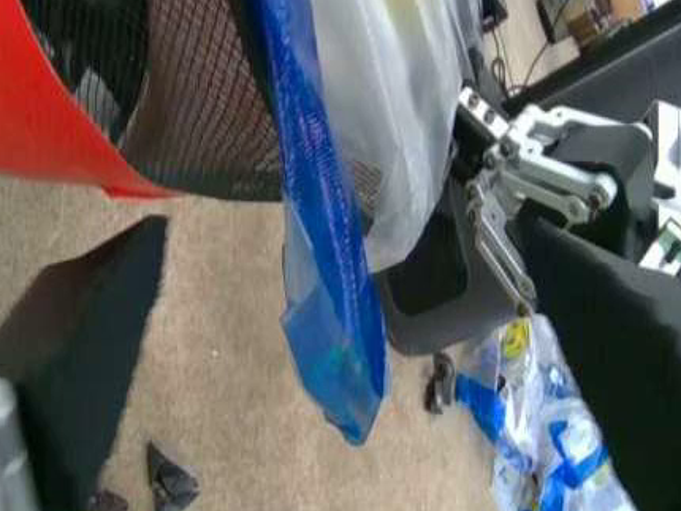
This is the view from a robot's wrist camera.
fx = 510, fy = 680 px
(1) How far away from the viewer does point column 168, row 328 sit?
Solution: Roughly 54.3cm from the viewpoint.
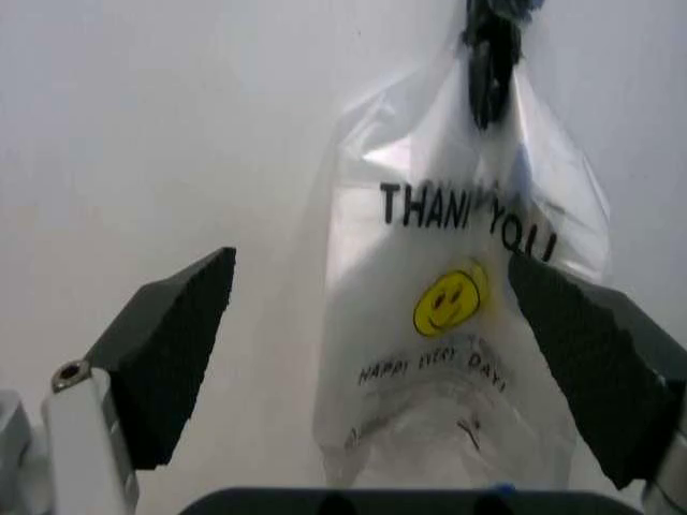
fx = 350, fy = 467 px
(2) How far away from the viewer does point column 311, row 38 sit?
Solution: Roughly 33.5cm from the viewpoint.
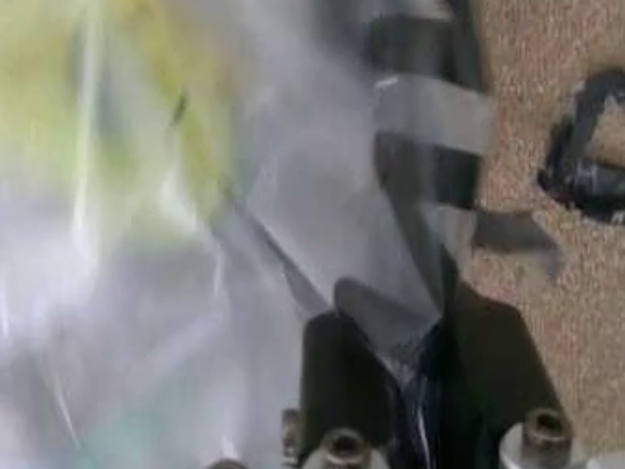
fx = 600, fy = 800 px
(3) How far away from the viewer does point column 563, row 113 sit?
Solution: Roughly 31.9cm from the viewpoint.
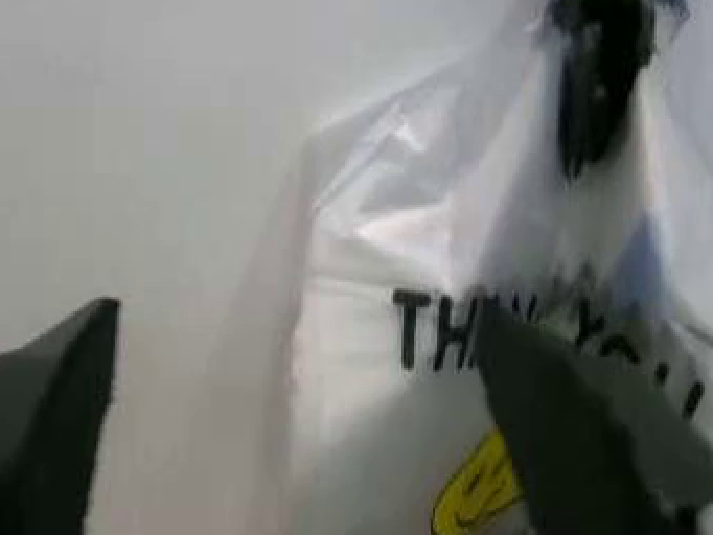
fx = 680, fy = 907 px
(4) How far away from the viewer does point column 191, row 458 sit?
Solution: Roughly 40.0cm from the viewpoint.
